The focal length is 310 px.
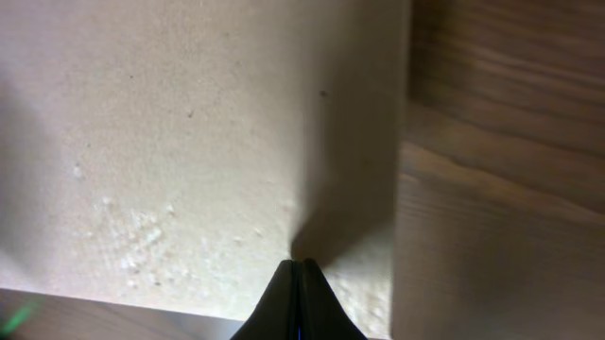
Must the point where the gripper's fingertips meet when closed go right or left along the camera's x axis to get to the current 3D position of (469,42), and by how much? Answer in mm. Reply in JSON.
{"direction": "right", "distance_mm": 92}

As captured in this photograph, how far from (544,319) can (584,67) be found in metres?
0.200

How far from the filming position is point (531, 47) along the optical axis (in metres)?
0.162

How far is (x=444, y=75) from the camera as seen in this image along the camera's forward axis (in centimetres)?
17.4

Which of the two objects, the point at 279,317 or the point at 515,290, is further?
the point at 515,290

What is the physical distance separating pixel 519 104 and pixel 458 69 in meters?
0.042

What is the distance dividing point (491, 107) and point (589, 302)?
0.183m

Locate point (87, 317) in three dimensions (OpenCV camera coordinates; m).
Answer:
(-0.232, 0.164, 0.332)

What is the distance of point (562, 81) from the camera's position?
0.549ft

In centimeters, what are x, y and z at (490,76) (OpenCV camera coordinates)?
(10.7, -5.2, 17.1)

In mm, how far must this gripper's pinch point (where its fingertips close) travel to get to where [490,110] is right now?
157

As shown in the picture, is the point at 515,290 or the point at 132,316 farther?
the point at 132,316

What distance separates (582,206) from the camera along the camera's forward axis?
19.8 cm

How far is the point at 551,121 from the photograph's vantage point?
0.582 feet

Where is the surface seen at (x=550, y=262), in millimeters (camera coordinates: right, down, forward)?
(182, 68, 220)

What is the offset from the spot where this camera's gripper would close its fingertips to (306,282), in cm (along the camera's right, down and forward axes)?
(0.2, -0.6, -1.7)

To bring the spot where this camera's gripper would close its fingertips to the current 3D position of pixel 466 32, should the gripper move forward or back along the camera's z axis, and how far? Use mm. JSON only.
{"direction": "forward", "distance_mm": 68}

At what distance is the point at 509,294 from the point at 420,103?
0.175 metres

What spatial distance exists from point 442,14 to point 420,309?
0.738 ft

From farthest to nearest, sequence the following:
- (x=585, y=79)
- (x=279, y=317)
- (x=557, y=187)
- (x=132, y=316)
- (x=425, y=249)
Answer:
(x=132, y=316)
(x=425, y=249)
(x=557, y=187)
(x=585, y=79)
(x=279, y=317)

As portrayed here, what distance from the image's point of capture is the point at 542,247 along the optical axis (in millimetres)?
216

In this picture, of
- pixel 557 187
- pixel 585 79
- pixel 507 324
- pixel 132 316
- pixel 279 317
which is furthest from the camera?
pixel 132 316

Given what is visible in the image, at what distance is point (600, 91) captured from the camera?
16.7cm

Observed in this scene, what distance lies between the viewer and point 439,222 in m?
0.218

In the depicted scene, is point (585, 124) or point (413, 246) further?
point (413, 246)

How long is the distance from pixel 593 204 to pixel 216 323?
1.052 feet

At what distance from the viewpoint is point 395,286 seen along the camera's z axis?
25.0cm
